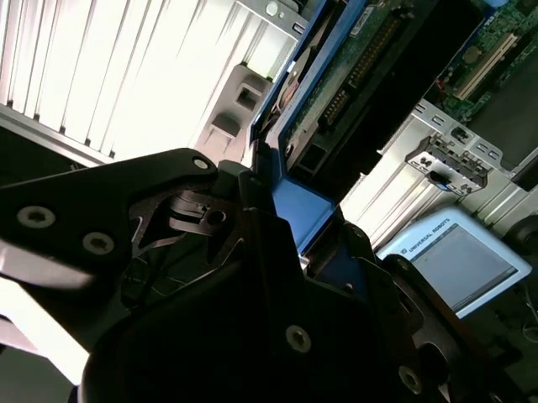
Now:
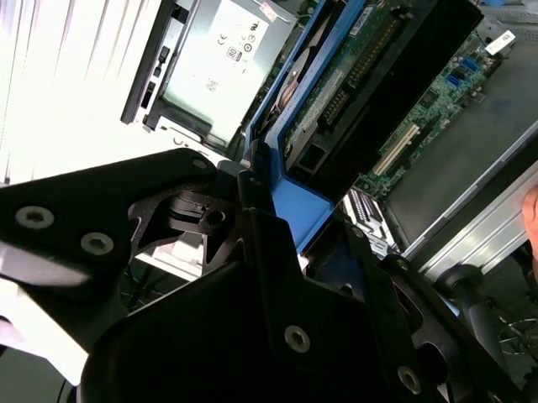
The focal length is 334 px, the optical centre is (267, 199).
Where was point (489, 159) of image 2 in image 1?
out of view
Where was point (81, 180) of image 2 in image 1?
on the gripper
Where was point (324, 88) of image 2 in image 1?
moved
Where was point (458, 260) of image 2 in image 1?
[533, 209]
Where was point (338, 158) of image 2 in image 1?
moved
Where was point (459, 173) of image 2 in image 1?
out of view
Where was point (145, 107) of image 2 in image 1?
out of view
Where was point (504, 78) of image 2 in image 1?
out of view
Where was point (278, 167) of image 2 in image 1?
moved
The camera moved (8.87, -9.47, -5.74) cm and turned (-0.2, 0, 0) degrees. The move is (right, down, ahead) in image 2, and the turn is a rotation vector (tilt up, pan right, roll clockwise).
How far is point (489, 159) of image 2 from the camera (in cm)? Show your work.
Same point in image 1: out of view, so can't triangulate
Estimated depth ≈ 33.1 cm
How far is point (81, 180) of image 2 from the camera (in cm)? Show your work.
Same point in image 1: it moves with the camera, so can't triangulate
Estimated depth ≈ 8.0 cm
